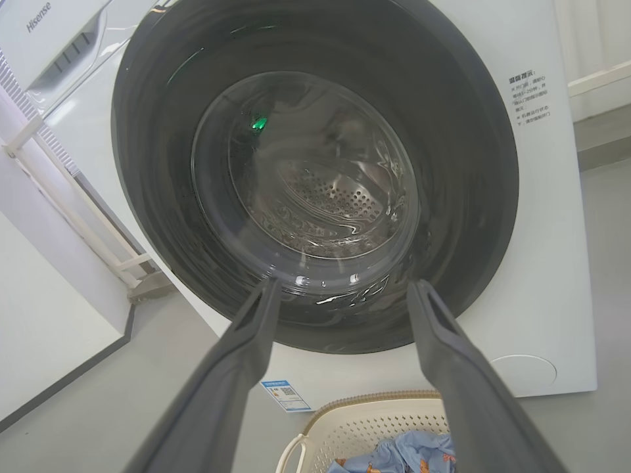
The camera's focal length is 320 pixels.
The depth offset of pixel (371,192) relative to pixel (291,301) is -67 millimeters.
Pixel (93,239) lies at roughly 1856 millimeters from the camera.
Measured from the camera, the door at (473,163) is 305 millimeters away.
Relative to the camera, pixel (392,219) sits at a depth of 432 millimeters.
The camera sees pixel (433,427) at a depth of 481 millimeters.
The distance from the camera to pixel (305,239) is 504 millimeters.
